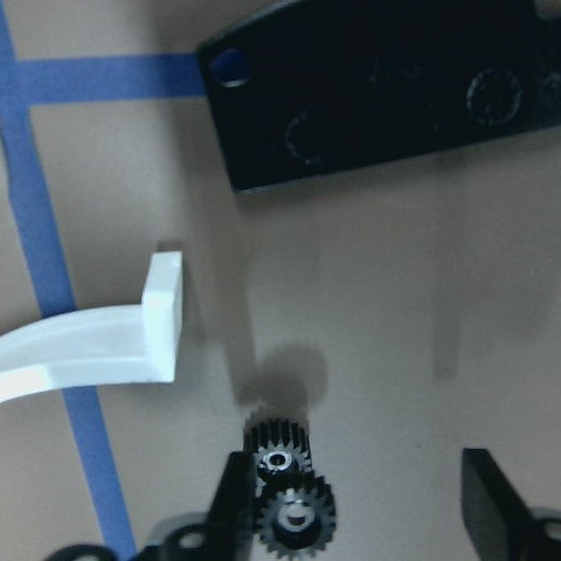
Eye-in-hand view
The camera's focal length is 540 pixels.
Is it a move to the right to line the TCP up with the bearing gear at (297, 503)? Return JSON.
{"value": false}
